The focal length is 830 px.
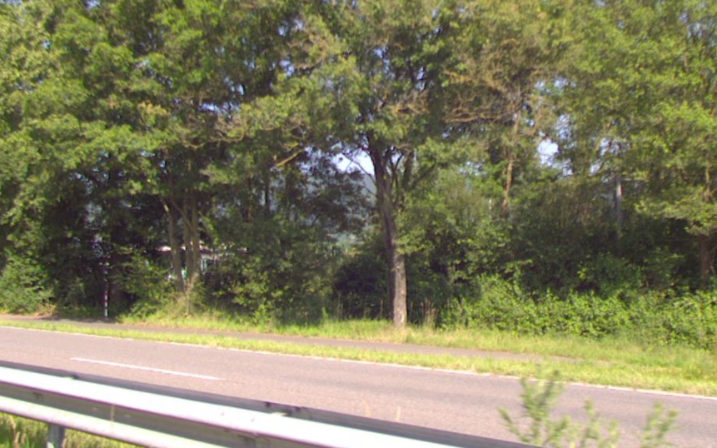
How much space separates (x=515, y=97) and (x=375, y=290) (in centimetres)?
1061

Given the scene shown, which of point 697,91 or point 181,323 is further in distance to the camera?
point 181,323

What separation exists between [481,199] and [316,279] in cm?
950

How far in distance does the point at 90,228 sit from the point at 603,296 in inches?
725

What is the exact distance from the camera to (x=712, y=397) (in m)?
10.9

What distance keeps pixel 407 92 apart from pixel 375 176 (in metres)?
2.96

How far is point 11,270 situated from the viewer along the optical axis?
104 ft

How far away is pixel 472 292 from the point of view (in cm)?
2830

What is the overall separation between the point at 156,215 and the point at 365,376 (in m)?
19.5

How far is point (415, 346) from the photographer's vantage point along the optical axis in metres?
18.9

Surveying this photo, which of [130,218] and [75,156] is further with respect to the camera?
[130,218]

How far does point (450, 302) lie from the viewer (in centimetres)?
2732

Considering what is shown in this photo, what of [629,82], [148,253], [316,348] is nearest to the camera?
[316,348]

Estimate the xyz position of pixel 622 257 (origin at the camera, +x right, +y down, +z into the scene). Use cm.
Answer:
(874, 110, 2756)

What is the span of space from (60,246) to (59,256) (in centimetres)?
80

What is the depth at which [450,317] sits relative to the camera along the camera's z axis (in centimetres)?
2748

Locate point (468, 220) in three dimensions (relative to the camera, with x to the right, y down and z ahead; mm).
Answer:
(4044, -140, 30611)

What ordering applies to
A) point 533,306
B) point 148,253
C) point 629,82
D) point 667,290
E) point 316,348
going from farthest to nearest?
point 148,253
point 533,306
point 667,290
point 629,82
point 316,348

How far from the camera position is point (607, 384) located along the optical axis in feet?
39.6

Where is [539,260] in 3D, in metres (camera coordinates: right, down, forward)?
(5.88, 1.15, 27.13)

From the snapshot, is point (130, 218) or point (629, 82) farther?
point (130, 218)

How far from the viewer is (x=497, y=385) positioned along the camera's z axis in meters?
12.2

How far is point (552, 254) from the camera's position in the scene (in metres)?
26.5
